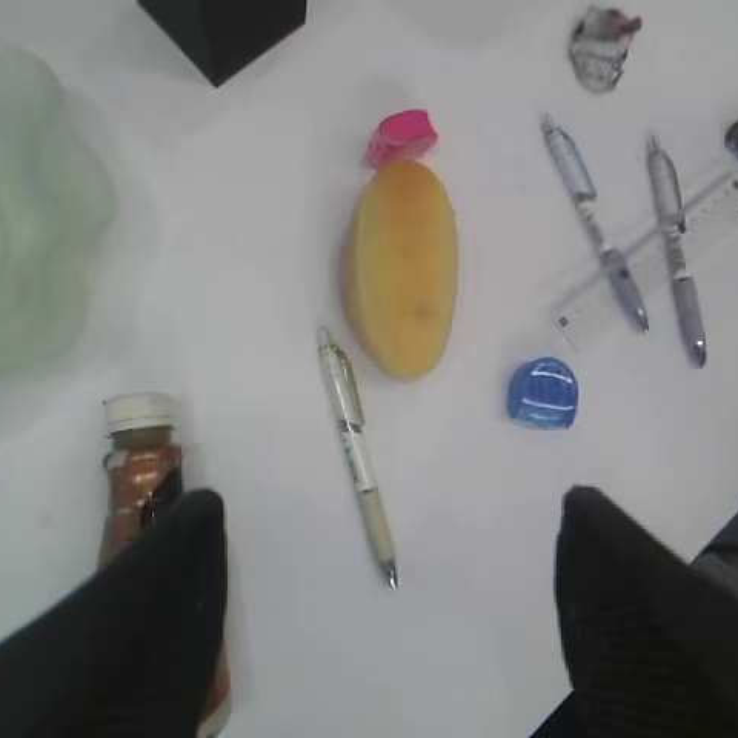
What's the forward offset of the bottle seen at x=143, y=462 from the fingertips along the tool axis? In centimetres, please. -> 21.7 centimetres ahead.
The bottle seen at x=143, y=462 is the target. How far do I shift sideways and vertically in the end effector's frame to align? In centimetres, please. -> You'd move 11.6 centimetres to the left and 11.0 centimetres down.
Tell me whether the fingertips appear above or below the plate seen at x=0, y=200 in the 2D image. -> The fingertips appear below the plate seen at x=0, y=200 in the 2D image.
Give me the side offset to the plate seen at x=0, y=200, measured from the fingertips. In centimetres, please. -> 21.0 centimetres to the left, approximately.
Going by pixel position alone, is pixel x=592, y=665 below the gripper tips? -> Yes.
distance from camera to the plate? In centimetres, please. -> Maybe 41.5 centimetres.
